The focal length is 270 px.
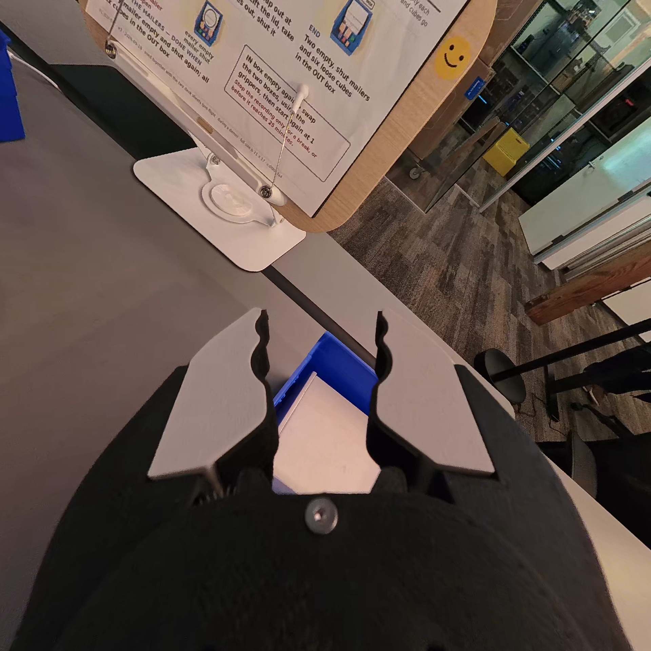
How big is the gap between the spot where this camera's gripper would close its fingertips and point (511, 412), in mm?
566

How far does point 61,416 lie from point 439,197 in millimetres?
2764

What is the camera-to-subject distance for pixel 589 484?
69.6 centimetres

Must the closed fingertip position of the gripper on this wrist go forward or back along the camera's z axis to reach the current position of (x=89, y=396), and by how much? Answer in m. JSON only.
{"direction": "forward", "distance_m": 0.099}

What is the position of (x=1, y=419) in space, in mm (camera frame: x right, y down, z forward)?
(-253, 74, 213)

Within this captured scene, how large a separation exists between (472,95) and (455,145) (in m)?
1.48

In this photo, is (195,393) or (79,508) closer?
(79,508)

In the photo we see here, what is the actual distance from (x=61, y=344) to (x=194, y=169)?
316mm

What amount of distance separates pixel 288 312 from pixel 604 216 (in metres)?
4.14

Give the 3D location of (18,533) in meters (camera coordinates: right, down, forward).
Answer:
(-0.217, 0.146, 0.192)

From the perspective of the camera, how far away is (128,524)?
0.05 metres

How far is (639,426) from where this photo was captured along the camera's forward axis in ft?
8.34

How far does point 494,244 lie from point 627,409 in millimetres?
2033

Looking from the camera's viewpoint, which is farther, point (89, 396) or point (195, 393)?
point (89, 396)

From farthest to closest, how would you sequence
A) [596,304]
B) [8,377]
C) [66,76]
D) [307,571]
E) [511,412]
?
[596,304], [511,412], [66,76], [8,377], [307,571]

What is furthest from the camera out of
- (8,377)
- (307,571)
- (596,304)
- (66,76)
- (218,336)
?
(596,304)

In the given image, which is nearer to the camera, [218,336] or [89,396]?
[218,336]

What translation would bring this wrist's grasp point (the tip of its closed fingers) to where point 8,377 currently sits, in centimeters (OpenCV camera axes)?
(-26.0, 5.0, 8.0)

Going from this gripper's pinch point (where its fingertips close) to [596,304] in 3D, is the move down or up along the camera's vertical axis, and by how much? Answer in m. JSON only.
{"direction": "up", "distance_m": 0.280}

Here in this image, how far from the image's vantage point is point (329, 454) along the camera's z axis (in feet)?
0.87

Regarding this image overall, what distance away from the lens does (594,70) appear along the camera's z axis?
3.51m

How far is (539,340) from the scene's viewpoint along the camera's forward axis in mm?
2404

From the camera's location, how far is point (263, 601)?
41mm

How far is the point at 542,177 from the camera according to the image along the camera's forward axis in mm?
4290

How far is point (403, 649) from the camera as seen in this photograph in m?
0.04

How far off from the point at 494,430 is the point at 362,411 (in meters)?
0.26

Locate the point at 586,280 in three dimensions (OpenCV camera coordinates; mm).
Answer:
(2107, -365, 2203)
